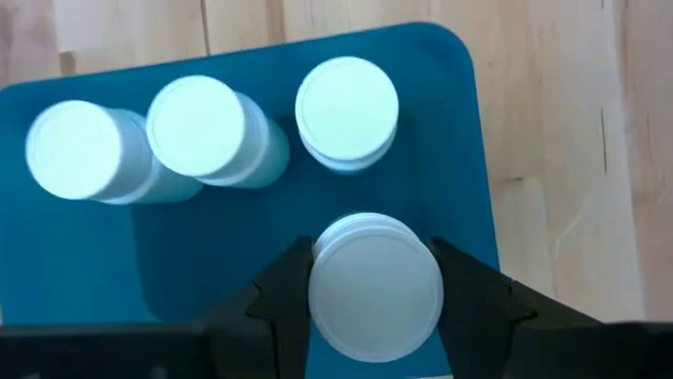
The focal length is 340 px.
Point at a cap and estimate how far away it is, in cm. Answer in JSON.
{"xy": [347, 105], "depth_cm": 11.6}
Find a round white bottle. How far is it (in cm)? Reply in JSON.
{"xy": [218, 142], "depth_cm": 11.6}
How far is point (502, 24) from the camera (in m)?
0.186
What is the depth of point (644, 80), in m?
0.183
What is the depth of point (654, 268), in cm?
18.4
